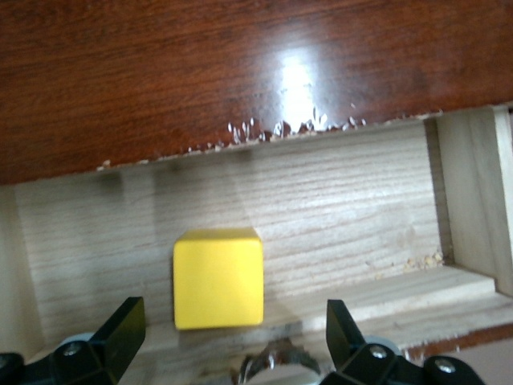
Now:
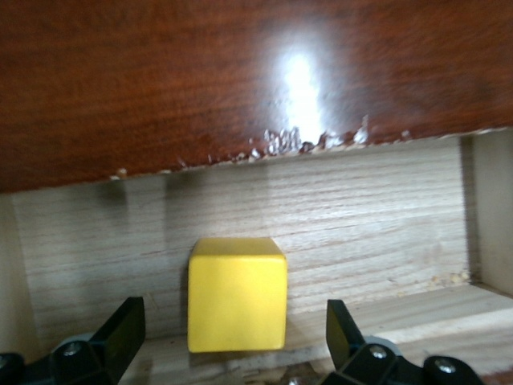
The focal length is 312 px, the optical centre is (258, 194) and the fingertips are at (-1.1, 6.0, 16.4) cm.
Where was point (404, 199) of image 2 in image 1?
[376, 187]
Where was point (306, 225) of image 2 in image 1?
[285, 215]
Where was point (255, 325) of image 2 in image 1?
[235, 303]
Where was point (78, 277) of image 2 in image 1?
[77, 269]
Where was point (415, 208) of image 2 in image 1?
[387, 195]
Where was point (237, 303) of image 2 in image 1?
[218, 283]
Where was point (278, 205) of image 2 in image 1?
[259, 197]
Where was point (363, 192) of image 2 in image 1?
[337, 182]
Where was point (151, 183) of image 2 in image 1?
[141, 181]
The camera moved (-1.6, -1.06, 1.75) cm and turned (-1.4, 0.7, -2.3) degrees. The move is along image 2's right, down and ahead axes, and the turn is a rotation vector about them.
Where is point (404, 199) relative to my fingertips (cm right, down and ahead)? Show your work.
In image 1: (376, 187)
Lens distortion: small
Corrected for the turn = (376, 187) rotated by (1.4, -0.7, 2.3) degrees = (372, 184)
Shift in x = 372 - 404 = -32 px
Pixels from centre = 372 - 258 = 114 px
Depth = (focal length * move right - pixels from centre * move ahead) / shift = (312 * (-1.6) - 114 * 1.75) / (-32) = (-499.2 - 199.5) / (-32) = -698.7 / (-32) = 21.8 cm
Right of the camera = (x - centre x) * depth / focal length = (404 - 258) * 21.8 / 312 = 10.2 cm
Down from the camera = (y - centre y) * depth / focal length = (199 - 194) * 21.8 / 312 = 0.3 cm
Offset = (right, down, depth) - fingertips = (10.2, 0.3, 21.8) - (-1.1, 6.0, 16.4) = (11.3, -5.7, 5.4) cm
If I closed now, would that point be between the fingertips? no
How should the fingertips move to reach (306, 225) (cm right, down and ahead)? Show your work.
In image 1: (285, 215)
Lens distortion: small
Corrected for the turn = (285, 215) rotated by (1.4, -0.7, 2.3) degrees = (280, 208)
Shift in x = 280 - 306 = -26 px
Pixels from centre = 280 - 258 = 22 px
Depth = (focal length * move right - pixels from centre * move ahead) / shift = (312 * (-1.6) - 22 * 1.75) / (-26) = (-499.2 - 38.5) / (-26) = -537.7 / (-26) = 20.7 cm
Right of the camera = (x - centre x) * depth / focal length = (306 - 258) * 20.7 / 312 = 3.2 cm
Down from the camera = (y - centre y) * depth / focal length = (225 - 194) * 20.7 / 312 = 2.1 cm
Offset = (right, down, depth) - fingertips = (3.2, 2.1, 20.7) - (-1.1, 6.0, 16.4) = (4.3, -3.9, 4.3) cm
If I closed now, would that point be between the fingertips? no
